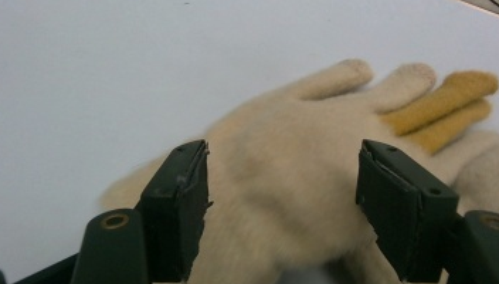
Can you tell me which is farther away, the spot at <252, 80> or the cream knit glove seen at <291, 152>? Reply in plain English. Between the cream knit glove seen at <291, 152> and the spot at <252, 80>, the one that lies farther from the camera is the spot at <252, 80>.
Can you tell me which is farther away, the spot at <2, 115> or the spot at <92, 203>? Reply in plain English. Between the spot at <92, 203> and the spot at <2, 115>, the one that lies farther from the camera is the spot at <2, 115>.
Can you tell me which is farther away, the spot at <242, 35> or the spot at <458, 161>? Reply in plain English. Between the spot at <458, 161> and the spot at <242, 35>, the one that lies farther from the camera is the spot at <242, 35>.
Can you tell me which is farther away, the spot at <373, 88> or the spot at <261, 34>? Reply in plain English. Between the spot at <261, 34> and the spot at <373, 88>, the one that lies farther from the camera is the spot at <261, 34>.
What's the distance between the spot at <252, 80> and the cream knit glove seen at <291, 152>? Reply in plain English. Between the spot at <252, 80> and the cream knit glove seen at <291, 152>, the distance is 3.5 in.
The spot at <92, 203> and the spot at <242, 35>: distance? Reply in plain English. From the spot at <92, 203> to the spot at <242, 35> it is 5.4 in.
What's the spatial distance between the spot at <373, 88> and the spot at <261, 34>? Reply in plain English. The straight-line distance between the spot at <373, 88> and the spot at <261, 34> is 3.3 in.
